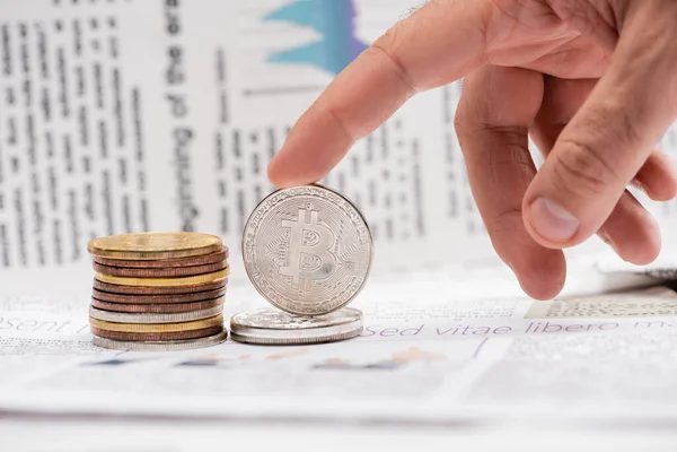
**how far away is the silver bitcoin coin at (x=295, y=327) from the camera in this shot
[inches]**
The silver bitcoin coin at (x=295, y=327) sits about 18.2 in away.

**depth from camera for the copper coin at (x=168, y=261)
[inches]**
It's 18.1 in away.

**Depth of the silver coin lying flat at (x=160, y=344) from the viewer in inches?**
Close to 18.1 in.

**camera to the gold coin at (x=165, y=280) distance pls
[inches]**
Estimated at 18.1 in.

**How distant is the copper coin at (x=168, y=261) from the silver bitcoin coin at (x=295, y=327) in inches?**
Straight line: 1.7 in.

